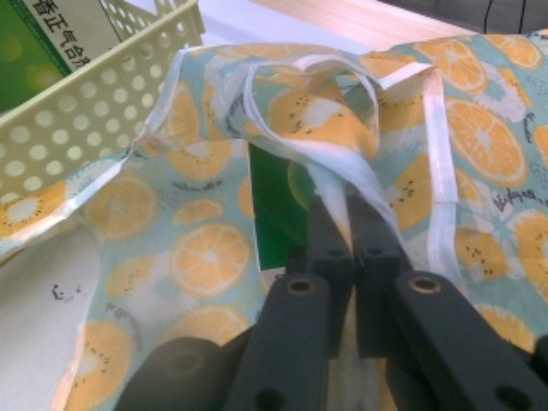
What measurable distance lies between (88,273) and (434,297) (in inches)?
9.09

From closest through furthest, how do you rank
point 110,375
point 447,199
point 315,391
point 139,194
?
point 315,391 < point 447,199 < point 110,375 < point 139,194

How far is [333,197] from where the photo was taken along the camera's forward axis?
102 millimetres

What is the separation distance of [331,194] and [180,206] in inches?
6.78

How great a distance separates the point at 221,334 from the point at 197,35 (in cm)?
20.4

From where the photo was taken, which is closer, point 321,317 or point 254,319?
point 321,317

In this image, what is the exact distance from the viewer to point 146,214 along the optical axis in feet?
0.831

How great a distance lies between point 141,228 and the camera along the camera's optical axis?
25.0 cm

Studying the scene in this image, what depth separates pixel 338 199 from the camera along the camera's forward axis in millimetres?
101

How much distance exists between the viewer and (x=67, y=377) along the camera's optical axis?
20.7 centimetres

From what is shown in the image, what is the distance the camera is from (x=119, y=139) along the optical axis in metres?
0.269

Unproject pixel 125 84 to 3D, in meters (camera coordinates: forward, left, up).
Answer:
(0.250, 0.095, 0.078)

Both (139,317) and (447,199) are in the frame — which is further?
(139,317)

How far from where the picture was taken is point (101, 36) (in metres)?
0.344

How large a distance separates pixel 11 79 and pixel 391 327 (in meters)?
0.383

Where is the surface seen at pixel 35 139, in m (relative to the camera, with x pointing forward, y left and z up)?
(0.226, 0.137, 0.038)

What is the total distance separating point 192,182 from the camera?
0.263 metres

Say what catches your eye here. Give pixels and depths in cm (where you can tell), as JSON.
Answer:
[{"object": "bag", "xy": [492, 154]}, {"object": "basket", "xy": [71, 112], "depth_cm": 23.2}]
